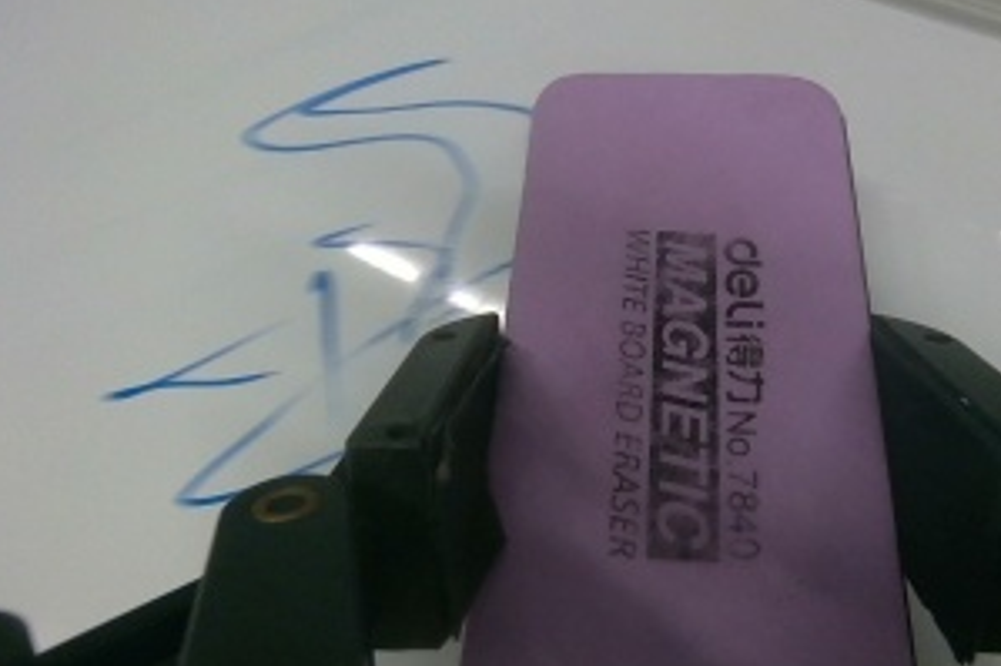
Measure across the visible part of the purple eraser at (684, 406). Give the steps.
Physical size ≈ 4.3 cm
Edge pixels: (500, 406), (875, 406)
Size in the image = 875 − 500 = 375 px
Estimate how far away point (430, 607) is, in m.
0.07
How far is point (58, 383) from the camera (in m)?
0.13
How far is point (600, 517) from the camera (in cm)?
7.9
